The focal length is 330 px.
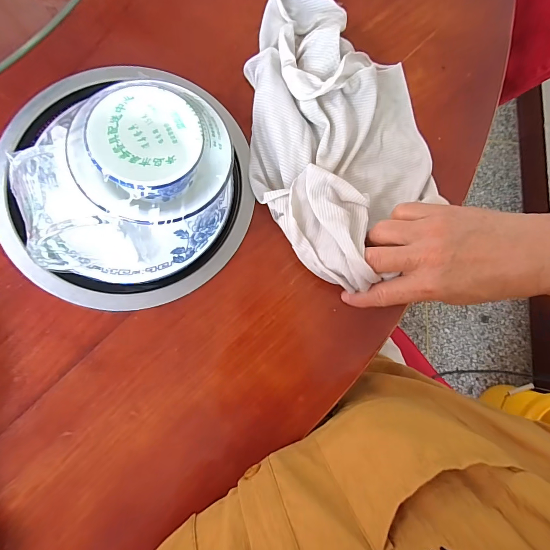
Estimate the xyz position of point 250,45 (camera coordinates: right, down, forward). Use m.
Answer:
(-0.024, -0.225, 0.314)

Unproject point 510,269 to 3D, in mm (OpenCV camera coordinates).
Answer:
(162, -4, 220)

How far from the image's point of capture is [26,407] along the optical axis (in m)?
0.271

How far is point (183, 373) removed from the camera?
0.284 meters

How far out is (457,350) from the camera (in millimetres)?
1095

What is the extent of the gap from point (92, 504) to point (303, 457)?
0.169 m

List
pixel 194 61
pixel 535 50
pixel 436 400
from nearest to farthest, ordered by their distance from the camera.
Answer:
pixel 436 400 < pixel 194 61 < pixel 535 50

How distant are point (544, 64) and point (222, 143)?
15.81 inches

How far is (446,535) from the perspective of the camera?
17.0 centimetres

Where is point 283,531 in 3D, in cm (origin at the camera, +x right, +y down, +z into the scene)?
(0.6, 15.2, 20.3)

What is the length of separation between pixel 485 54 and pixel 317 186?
0.251m

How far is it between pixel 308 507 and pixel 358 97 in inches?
12.61

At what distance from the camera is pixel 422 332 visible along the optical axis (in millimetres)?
1086

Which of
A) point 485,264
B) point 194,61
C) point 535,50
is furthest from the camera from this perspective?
point 535,50

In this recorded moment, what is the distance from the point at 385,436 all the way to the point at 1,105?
414 millimetres

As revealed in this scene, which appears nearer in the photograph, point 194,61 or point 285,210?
point 285,210

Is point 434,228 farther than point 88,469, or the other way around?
point 88,469

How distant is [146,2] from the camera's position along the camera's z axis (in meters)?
0.320

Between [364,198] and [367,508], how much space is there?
216mm

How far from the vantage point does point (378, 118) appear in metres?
0.305

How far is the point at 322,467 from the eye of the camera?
23.5 centimetres

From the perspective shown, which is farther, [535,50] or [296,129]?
[535,50]

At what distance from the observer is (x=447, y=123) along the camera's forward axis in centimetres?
32.2
